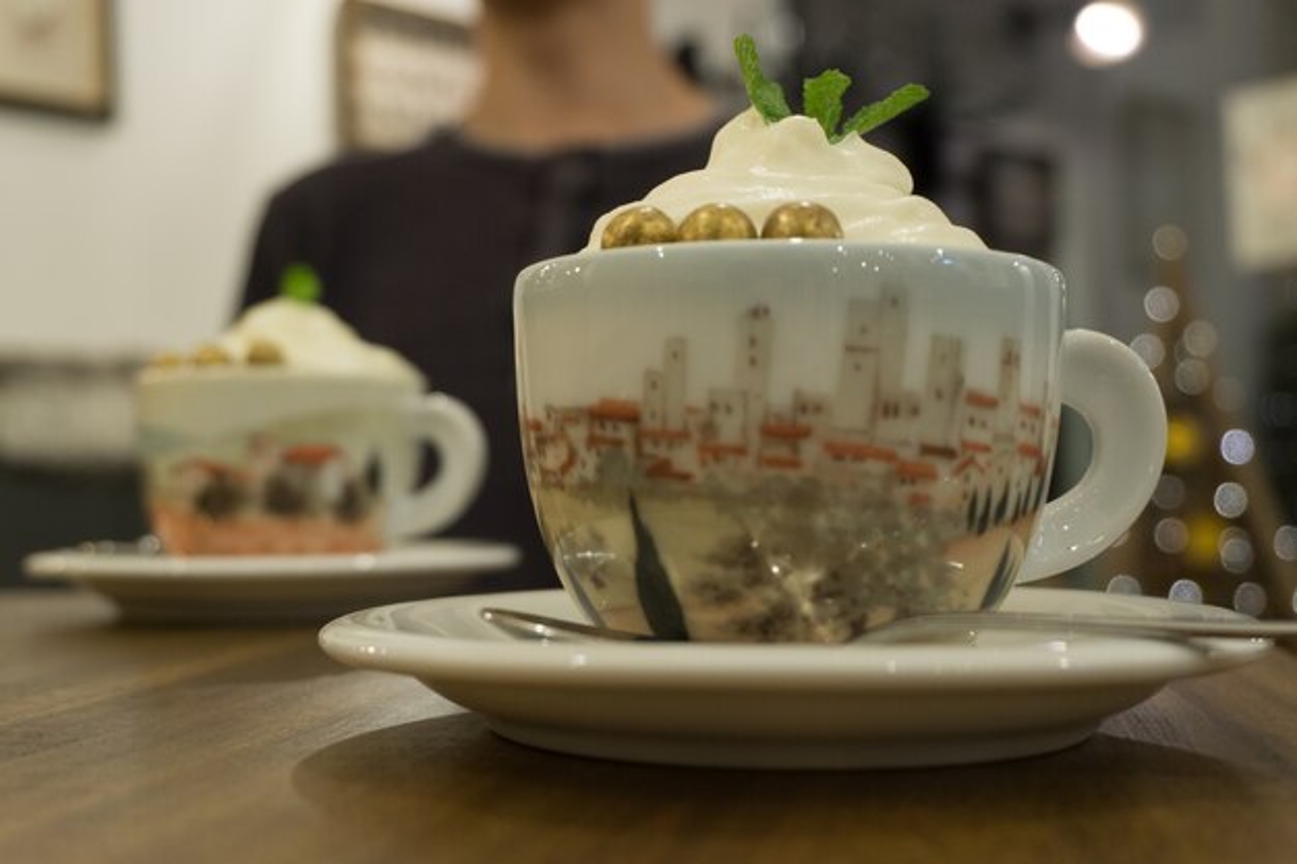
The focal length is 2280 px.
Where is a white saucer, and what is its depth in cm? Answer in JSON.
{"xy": [784, 688], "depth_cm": 33.8}
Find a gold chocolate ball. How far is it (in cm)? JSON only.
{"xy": [800, 222], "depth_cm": 41.4}
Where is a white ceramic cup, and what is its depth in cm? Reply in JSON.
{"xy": [819, 434], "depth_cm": 40.0}
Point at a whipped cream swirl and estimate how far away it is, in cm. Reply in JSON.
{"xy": [806, 177], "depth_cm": 44.0}
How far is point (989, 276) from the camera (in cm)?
41.1
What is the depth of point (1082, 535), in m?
0.463
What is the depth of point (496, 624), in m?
0.435
